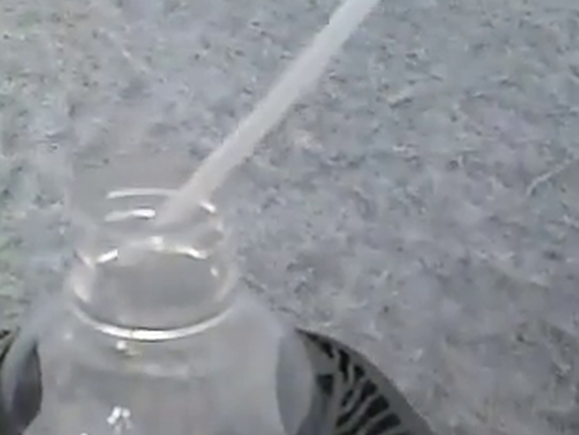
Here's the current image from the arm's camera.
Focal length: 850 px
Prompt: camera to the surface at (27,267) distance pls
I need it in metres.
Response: 0.248 m, roughly.

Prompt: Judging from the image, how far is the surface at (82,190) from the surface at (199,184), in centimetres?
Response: 3.7 cm or so.

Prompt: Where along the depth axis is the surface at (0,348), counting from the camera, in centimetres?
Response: Looks like 11.5 cm.

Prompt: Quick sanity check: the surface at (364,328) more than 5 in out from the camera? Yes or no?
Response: Yes.

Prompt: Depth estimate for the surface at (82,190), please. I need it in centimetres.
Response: About 26.4 cm from the camera.

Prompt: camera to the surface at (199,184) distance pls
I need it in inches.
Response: That's 10.7 in.

